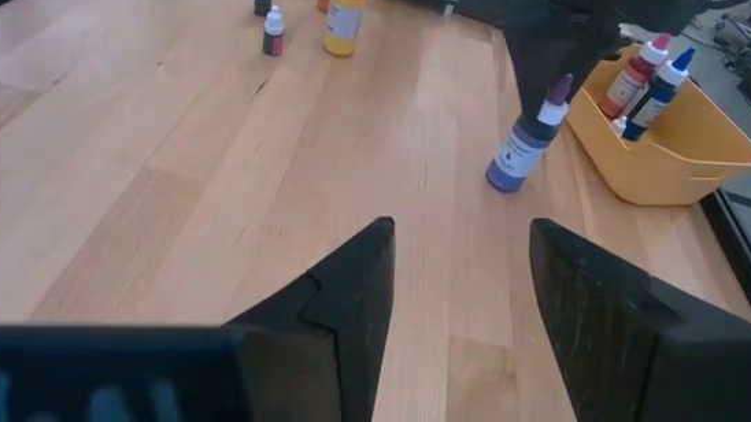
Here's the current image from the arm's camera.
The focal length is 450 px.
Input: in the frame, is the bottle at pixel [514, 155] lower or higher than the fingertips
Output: higher
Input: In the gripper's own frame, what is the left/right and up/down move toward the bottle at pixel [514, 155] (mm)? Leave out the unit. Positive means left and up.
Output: -70, -61
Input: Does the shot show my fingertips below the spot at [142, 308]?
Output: no
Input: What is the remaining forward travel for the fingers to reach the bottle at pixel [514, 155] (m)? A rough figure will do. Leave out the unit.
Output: 0.26
